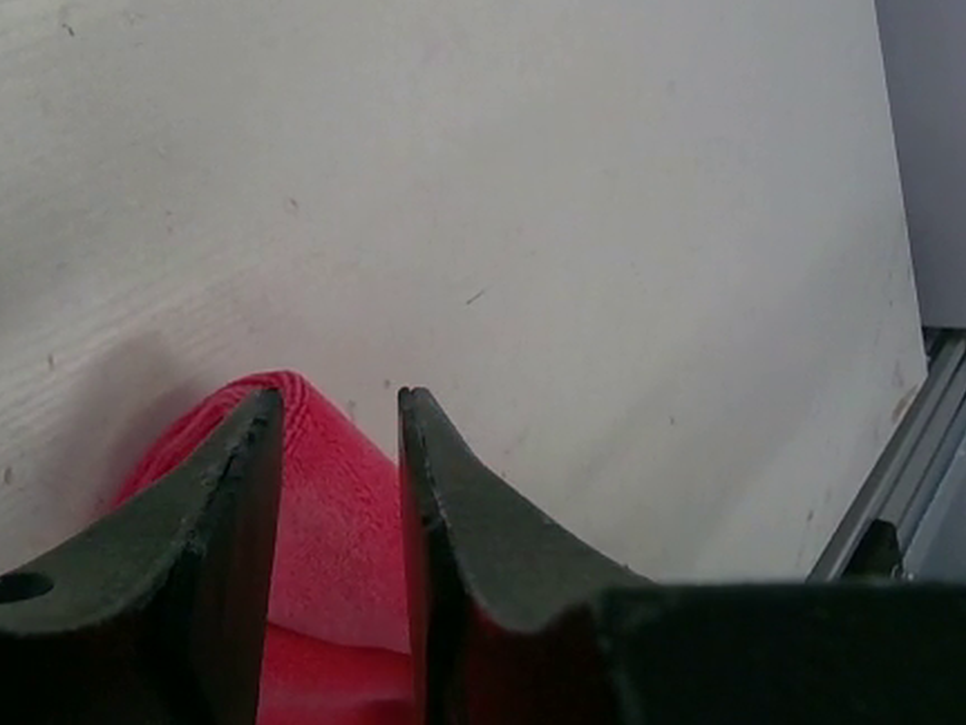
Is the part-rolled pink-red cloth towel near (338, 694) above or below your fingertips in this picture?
below

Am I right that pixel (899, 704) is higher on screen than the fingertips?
no

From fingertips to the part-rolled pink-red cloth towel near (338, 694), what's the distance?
5 inches

